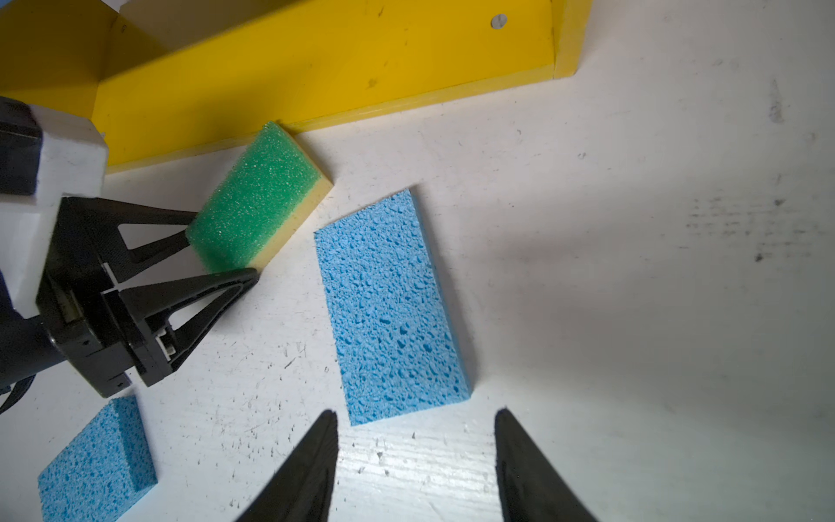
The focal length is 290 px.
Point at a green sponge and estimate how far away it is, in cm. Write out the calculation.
Pixel: (274, 187)
Opposite edges: (205, 267), (303, 151)
Span in the image = sqrt((303 - 205)^2 + (267 - 151)^2) = 152 px
Real span ≈ 11.5 cm
Distance from the camera = focal length * real span / span in the image = 290 * 11.5 / 152 = 21.9 cm
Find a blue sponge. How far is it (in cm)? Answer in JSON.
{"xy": [100, 475], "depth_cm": 23.9}
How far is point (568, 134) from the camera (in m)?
0.17
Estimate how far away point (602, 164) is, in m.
0.16
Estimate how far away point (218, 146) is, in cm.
26.6
